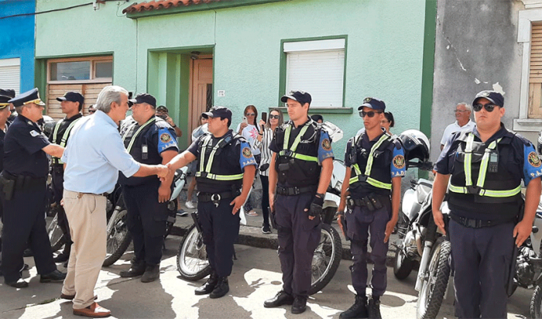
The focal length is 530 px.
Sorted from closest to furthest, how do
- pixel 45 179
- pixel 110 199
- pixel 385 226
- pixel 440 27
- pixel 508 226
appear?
pixel 508 226
pixel 385 226
pixel 45 179
pixel 110 199
pixel 440 27

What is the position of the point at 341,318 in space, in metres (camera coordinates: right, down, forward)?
(0.61, 1.37, 4.53)

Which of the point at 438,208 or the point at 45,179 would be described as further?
the point at 45,179

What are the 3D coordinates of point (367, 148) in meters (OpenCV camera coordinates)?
(0.84, -0.10, 4.62)

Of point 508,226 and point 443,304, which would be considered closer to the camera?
point 508,226

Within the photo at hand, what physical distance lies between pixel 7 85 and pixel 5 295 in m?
10.5

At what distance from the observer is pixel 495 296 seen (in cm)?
368

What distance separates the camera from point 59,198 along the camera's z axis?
6.52 metres

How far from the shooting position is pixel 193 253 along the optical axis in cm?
601

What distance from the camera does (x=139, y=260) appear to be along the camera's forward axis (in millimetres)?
5926

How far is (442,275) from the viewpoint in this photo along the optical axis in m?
4.17

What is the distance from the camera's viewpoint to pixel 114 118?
4652 mm

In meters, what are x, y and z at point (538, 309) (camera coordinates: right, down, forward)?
(2.13, 1.20, 4.21)

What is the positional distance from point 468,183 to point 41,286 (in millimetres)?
4331

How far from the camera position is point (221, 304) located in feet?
16.4

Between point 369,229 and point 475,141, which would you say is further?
point 369,229

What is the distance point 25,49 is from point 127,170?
1065cm

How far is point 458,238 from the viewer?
380 cm

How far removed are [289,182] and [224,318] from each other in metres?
1.33

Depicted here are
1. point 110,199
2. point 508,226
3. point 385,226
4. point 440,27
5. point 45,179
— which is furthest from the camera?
point 440,27

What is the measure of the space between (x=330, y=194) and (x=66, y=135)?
3280 mm

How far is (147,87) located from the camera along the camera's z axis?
11.5 metres

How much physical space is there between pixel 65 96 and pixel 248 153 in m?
2.63
